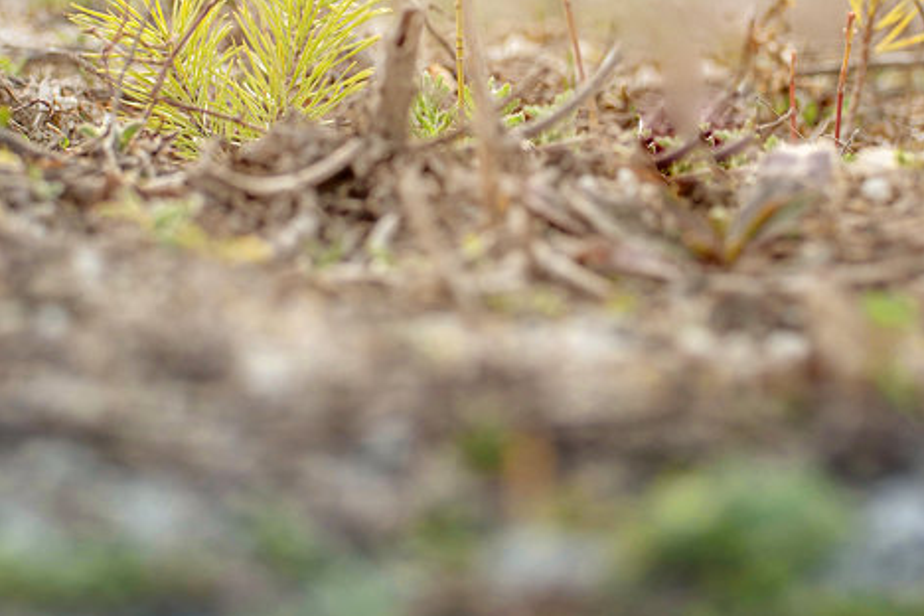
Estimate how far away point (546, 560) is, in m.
0.55
